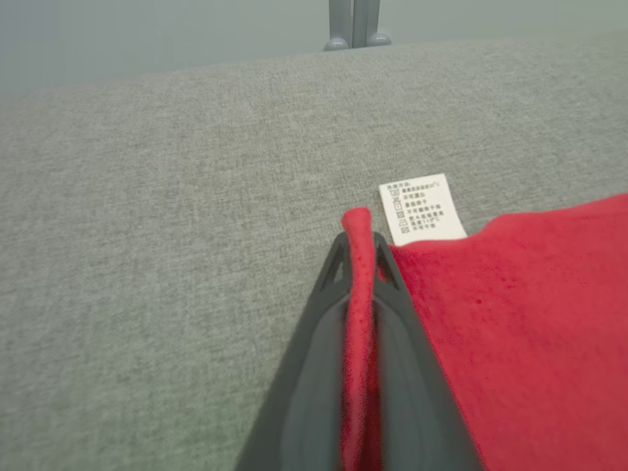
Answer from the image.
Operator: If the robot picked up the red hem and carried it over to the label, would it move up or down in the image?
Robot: up
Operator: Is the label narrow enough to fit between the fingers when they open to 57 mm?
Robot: yes
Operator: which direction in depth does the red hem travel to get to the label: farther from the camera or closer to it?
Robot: farther
